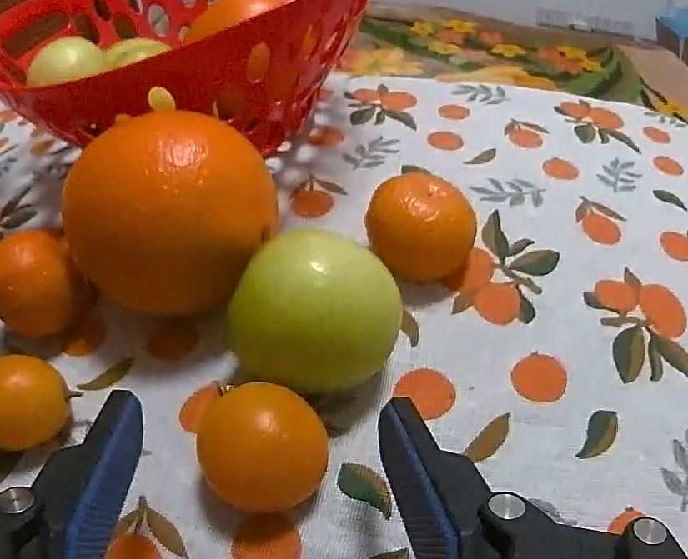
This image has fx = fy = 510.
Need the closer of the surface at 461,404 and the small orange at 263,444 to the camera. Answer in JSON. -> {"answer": "small orange at 263,444"}
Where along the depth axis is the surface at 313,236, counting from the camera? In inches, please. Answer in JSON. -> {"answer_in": 6.1}
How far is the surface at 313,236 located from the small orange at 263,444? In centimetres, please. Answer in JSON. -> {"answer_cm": 6.4}
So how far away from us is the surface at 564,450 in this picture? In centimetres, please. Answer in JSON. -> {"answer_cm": 14.9}
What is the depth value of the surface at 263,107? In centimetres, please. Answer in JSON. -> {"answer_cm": 22.1}
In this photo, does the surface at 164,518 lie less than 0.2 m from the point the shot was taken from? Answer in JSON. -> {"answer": true}
